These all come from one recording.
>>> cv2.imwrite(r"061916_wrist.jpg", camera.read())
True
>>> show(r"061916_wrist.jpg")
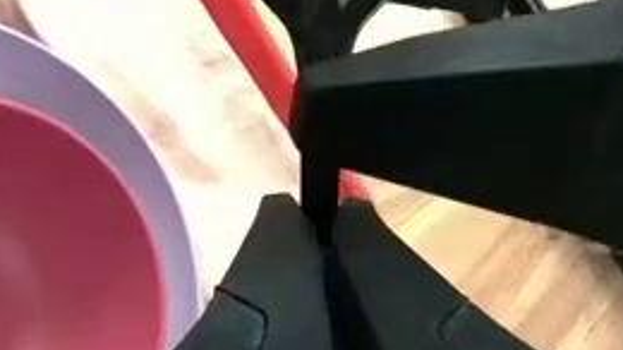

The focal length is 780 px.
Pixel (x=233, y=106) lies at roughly 44 cm from the camera.
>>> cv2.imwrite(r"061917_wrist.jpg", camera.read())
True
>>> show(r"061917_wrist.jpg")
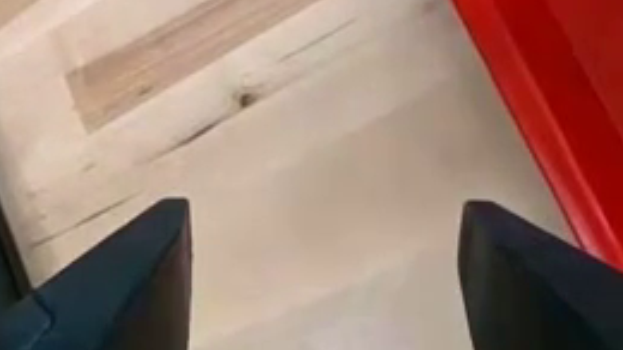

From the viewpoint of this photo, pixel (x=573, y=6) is 23 cm away.
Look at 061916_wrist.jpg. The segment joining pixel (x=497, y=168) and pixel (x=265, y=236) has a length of 3 cm.
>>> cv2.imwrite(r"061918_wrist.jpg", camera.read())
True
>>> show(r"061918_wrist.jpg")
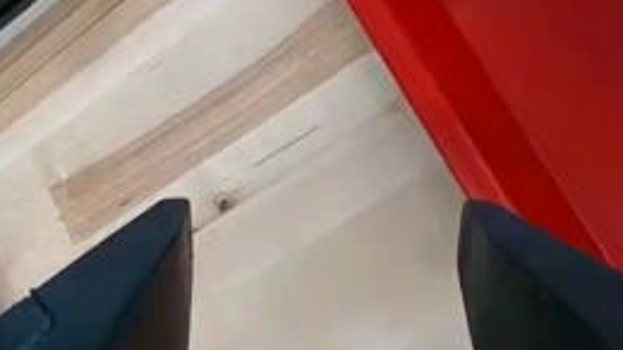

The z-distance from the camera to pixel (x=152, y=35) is 29 cm.
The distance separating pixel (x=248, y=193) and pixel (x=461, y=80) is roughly 9 cm.
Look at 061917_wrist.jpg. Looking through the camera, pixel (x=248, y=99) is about 27 cm away.
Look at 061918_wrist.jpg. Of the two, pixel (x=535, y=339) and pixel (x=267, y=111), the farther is pixel (x=267, y=111).
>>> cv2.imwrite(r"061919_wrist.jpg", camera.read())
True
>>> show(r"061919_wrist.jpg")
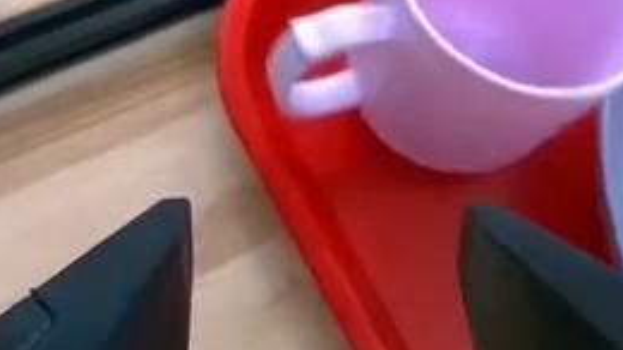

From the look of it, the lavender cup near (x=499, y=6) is 31 cm from the camera.
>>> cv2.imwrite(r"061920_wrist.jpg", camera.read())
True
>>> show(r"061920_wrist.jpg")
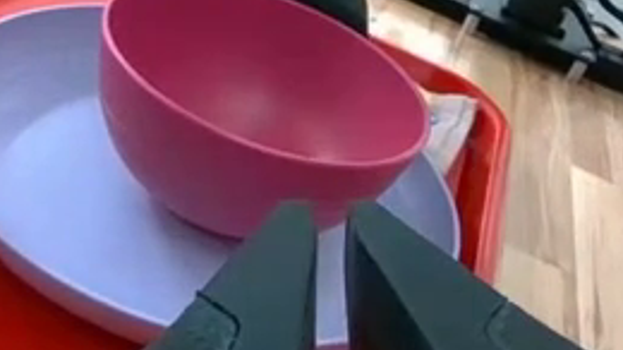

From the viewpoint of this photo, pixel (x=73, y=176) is 36 cm away.
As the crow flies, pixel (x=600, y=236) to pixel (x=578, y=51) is 28 cm.
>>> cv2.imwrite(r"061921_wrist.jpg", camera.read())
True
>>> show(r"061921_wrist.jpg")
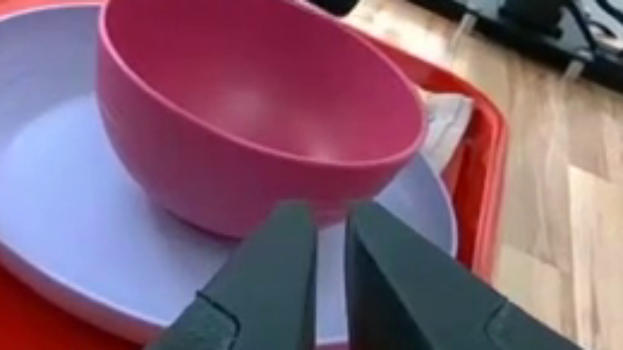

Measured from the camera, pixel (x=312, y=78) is 40 cm away.
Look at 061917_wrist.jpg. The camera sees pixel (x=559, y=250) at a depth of 9 cm.
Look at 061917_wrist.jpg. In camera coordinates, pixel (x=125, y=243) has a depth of 9 cm.
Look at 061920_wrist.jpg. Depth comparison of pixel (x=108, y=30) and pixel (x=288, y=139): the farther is pixel (x=288, y=139).
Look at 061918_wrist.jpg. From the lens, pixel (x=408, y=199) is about 25 cm away.
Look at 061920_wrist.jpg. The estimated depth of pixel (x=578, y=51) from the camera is 73 cm.
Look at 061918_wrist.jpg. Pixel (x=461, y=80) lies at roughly 23 cm from the camera.
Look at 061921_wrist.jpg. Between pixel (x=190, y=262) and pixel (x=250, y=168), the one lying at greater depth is pixel (x=190, y=262).
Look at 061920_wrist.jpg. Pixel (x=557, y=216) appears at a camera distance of 51 cm.
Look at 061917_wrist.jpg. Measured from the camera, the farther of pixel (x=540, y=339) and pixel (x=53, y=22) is pixel (x=53, y=22).
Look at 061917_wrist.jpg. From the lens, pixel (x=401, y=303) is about 25 cm away.
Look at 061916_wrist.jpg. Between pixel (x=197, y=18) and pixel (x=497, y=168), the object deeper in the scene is pixel (x=197, y=18).
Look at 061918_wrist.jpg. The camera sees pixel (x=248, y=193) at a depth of 27 cm.
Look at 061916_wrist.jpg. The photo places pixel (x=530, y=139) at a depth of 10 cm.
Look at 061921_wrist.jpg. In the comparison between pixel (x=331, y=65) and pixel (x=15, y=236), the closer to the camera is pixel (x=15, y=236).
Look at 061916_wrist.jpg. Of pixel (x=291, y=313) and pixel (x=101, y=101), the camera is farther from pixel (x=101, y=101).
